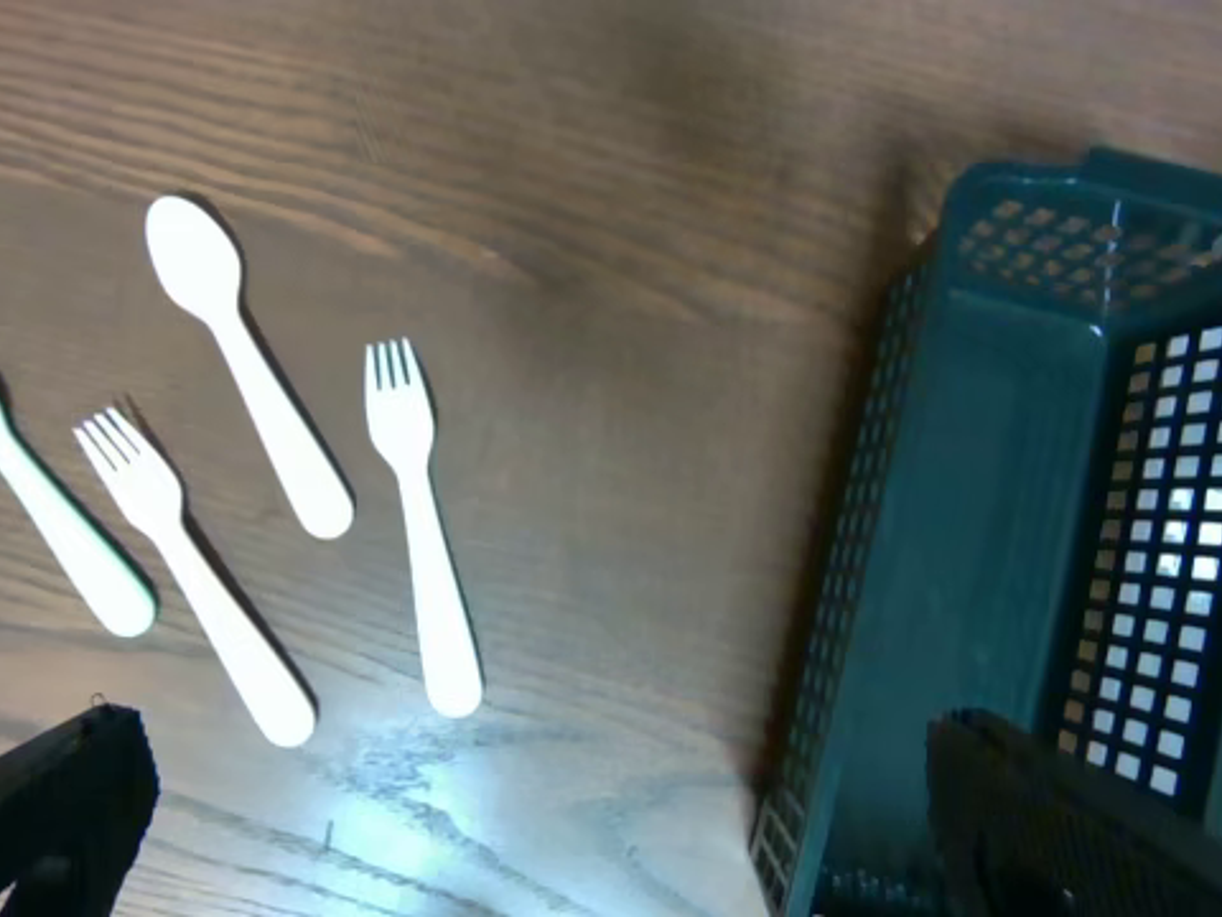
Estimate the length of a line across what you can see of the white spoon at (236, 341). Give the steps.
Real size ≈ 16.4 cm
Opposite edges: (164, 196), (333, 535)
Size in the image = sqrt((333 - 164)^2 + (535 - 196)^2) = 379 px
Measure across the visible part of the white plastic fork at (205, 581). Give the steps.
Real size ≈ 16.6 cm
Opposite edges: (98, 413), (306, 739)
Size in the image = sqrt((306 - 98)^2 + (739 - 413)^2) = 387 px
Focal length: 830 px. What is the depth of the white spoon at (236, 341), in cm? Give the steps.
Distance = focal length * real size / size in the image = 830 * 16.4 / 379 = 35.9 cm
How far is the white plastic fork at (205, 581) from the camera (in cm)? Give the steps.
Distance = focal length * real size / size in the image = 830 * 16.6 / 387 = 35.6 cm
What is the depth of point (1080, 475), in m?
0.351
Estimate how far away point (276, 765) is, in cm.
34.6
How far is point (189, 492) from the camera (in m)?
0.354
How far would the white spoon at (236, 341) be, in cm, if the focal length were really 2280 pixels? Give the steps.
Distance = focal length * real size / size in the image = 2280 * 16.4 / 379 = 98.7 cm
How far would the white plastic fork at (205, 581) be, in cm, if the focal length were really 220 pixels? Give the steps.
Distance = focal length * real size / size in the image = 220 * 16.6 / 387 = 9.4 cm
